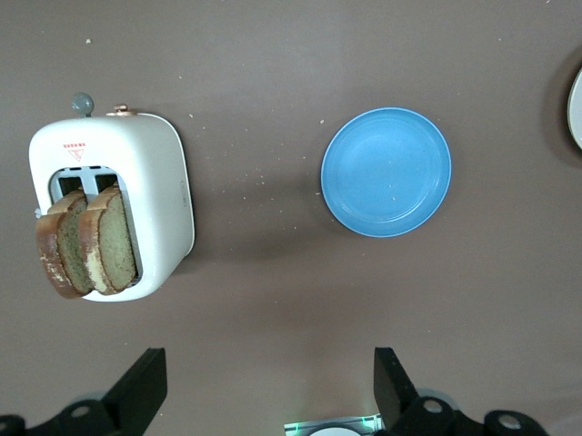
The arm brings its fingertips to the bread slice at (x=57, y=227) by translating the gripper 0.225 metres left, 0.040 metres up and 0.187 metres forward.
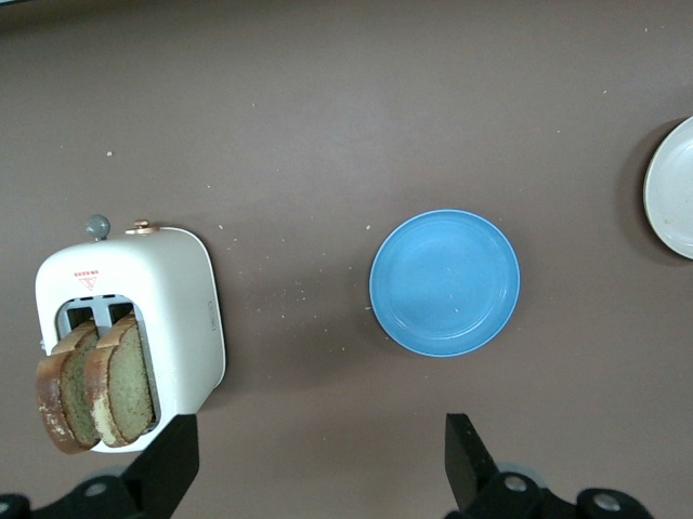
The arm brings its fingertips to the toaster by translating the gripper 0.186 metres left, 0.034 metres up and 0.249 metres forward.
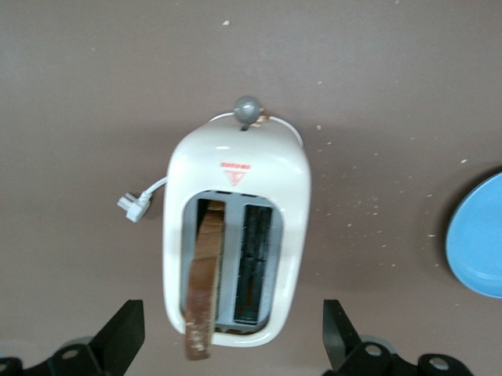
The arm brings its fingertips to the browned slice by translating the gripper 0.025 metres left, 0.000 metres up and 0.060 metres forward.
